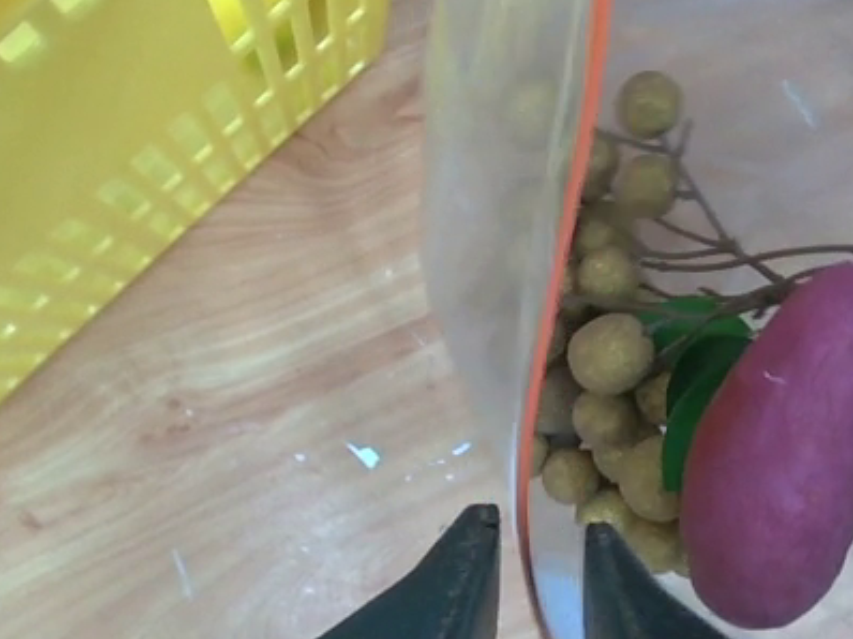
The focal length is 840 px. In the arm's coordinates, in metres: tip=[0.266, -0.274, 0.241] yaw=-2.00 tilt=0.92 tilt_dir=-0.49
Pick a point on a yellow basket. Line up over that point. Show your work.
Yellow basket: at (69, 78)
Spot straight below the gripper: (500, 491)
Gap right in the image ≈ -0.106 m
Gap up in the image ≈ 0.098 m
Image right, in the arm's axes = (cos(yaw), sin(yaw)) = (cos(-2.00), sin(-2.00)) = (-0.416, -0.909)
Image up, in the arm's axes = (-sin(yaw), cos(yaw)) = (0.909, -0.416)
Move = gap right · image right + gap up · image up = -0.106 · (-0.416, -0.909) + 0.098 · (0.909, -0.416) = (0.133, 0.056) m
New position = tip + move = (0.266, -0.274) + (0.133, 0.056) = (0.399, -0.218) m
Length of the move = √(0.133² + 0.056²) = 0.144 m
Lined up before moving (within 0.02 m)? 0.144 ≥ 0.02, so no
